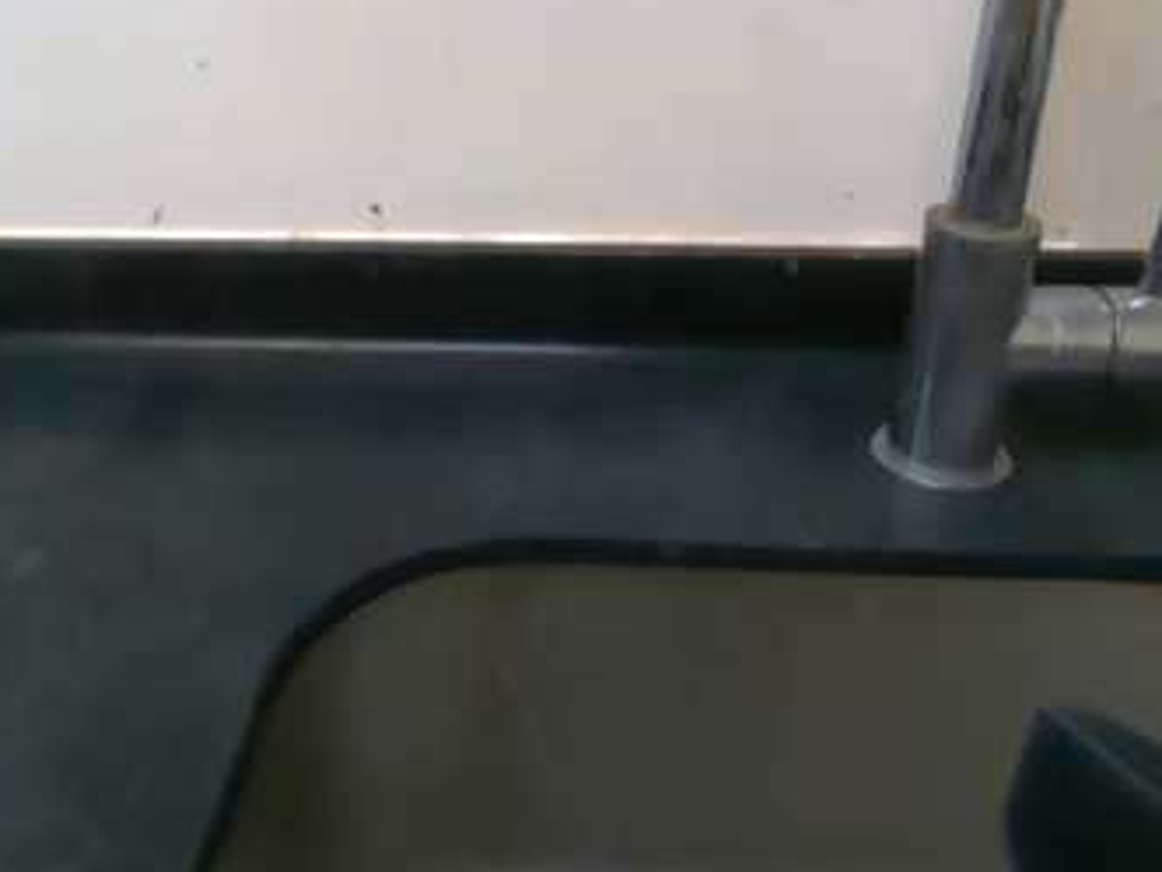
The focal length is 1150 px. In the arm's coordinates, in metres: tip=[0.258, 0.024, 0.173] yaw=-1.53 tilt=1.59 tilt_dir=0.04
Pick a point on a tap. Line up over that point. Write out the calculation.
Tap: pixel (995, 330)
Going straight down, the gripper lands: below the picture
Offset right in the picture ≈ 0.166 m
Offset up in the picture ≈ 0.271 m
Picture right, in the arm's axes = (cos(yaw), sin(yaw)) = (cos(-1.53), sin(-1.53)) = (0.041, -0.999)
Picture up, in the arm's axes = (-sin(yaw), cos(yaw)) = (0.999, 0.041)
Move = offset right × picture right + offset up × picture up = 0.166 × (0.041, -0.999) + 0.271 × (0.999, 0.041) = (0.278, -0.155) m
Target = tip + move = (0.258, 0.024) + (0.278, -0.155) = (0.536, -0.131) m
Length of the move = √(0.278² + (-0.155)²) = 0.318 m
Already lined up (within 0.02 m)? 0.318 ≥ 0.02, so no
